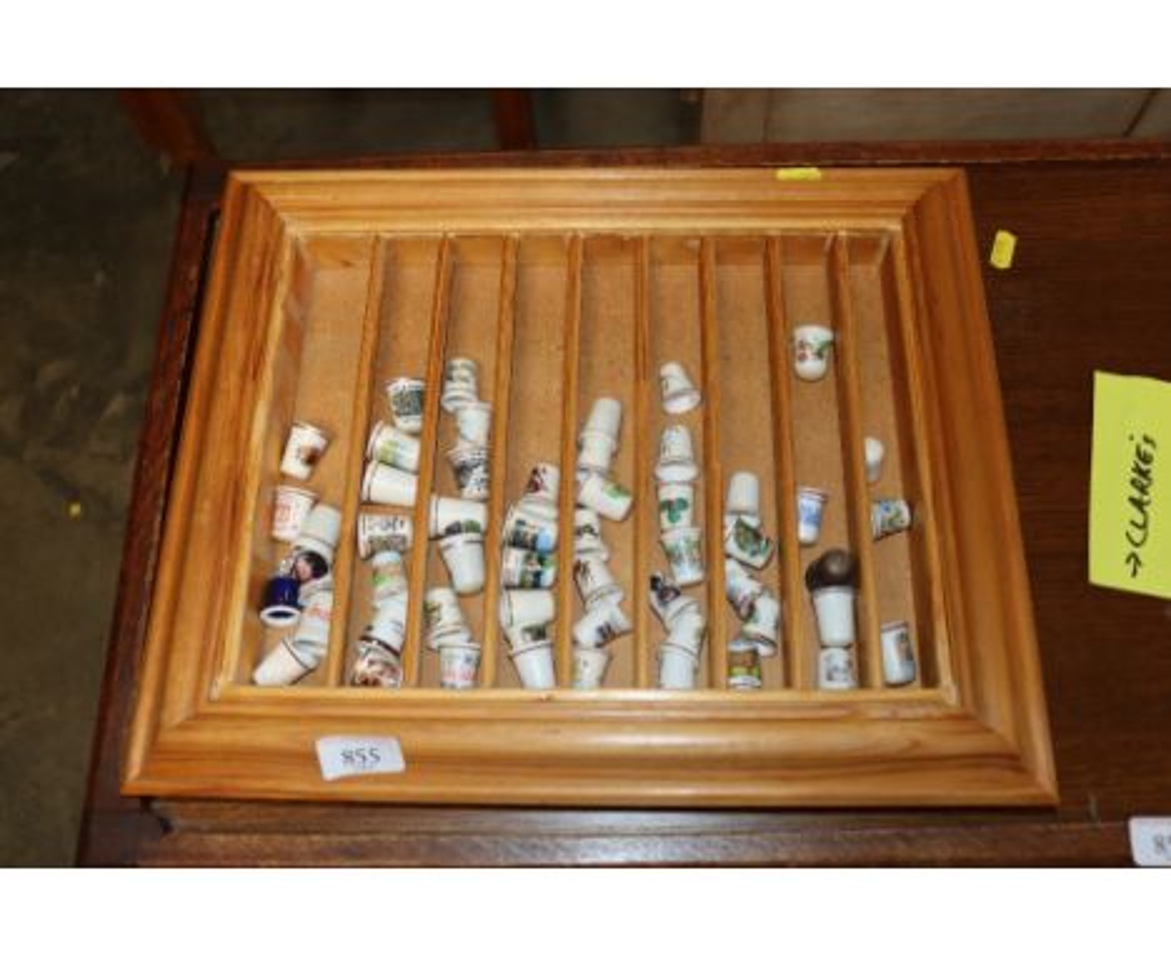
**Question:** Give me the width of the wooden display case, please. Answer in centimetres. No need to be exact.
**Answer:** 41 cm

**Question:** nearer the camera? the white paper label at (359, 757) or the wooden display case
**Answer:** the white paper label

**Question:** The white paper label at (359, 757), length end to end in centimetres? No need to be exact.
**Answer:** 4 cm

